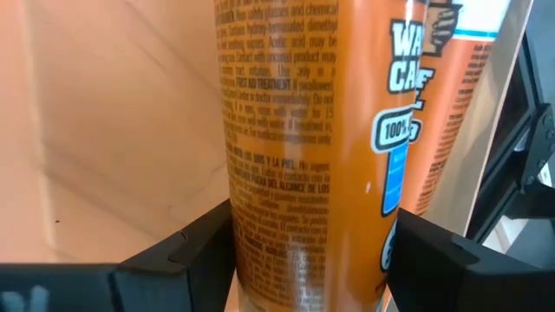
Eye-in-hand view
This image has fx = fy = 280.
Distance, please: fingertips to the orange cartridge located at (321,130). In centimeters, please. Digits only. 5.6
